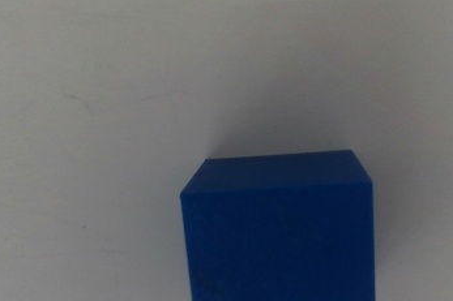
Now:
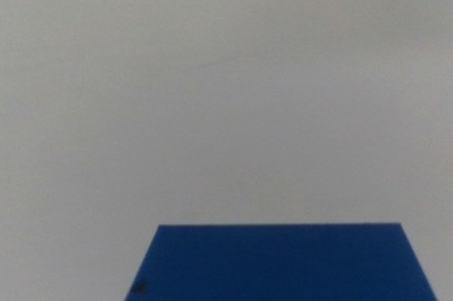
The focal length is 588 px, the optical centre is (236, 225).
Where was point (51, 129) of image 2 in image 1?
out of view
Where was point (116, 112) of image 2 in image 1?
[36, 142]
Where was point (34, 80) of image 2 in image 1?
out of view
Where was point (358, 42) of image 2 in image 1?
[290, 83]
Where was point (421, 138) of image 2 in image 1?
hidden
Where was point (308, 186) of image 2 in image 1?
hidden
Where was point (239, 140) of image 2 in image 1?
[165, 177]
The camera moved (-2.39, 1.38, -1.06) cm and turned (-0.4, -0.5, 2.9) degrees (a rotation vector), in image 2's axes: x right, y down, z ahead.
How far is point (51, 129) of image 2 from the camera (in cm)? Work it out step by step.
Same point in image 1: out of view, so can't triangulate
Depth ≈ 20.8 cm
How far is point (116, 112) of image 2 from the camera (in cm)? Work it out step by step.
Same point in image 1: (36, 142)
Lens distortion: small
Without the rotation = (36, 142) rotated by (0.4, 0.5, -2.9) degrees = (37, 148)
Shift in x = 37 − 116 = -79 px
Pixels from centre = 37 − 236 = -199 px
Depth = (focal length × move right − pixels from centre × move ahead) / shift = (588 × (-2.39) − (-199) × (-1.06)) / (-79) = (-1405.32 − 210.94) / (-79) = -1616.26 / (-79) = 20.5 cm
